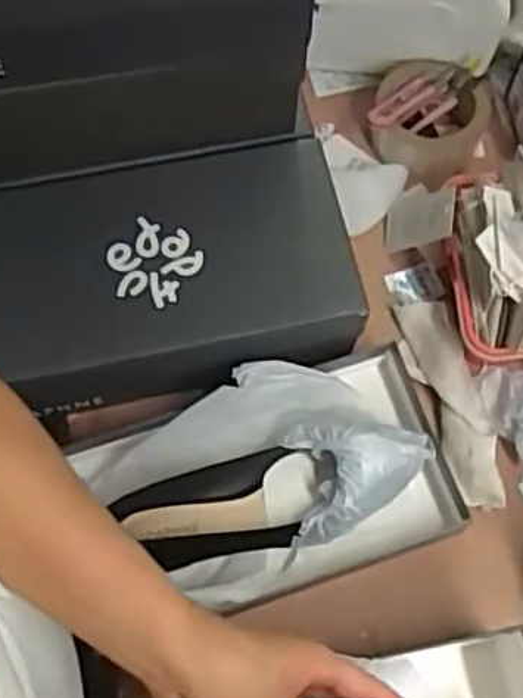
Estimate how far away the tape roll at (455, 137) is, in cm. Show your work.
Endpoints: (375, 93), (480, 140)
Actual size ≈ 10.3 cm
Size in pixels = √((480 - 375)² + (140 - 93)²) = 115 px
Focal length ≈ 900 px
Depth = focal length × actual size / size in pixels = 900 × 10.3 / 115 = 80.6 cm
